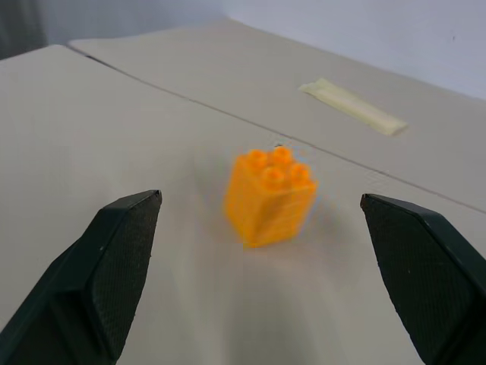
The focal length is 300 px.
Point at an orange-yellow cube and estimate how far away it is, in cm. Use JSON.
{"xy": [269, 196], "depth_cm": 14.0}
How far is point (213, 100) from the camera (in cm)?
28.1
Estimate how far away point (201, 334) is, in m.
0.11
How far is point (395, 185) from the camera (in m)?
0.23
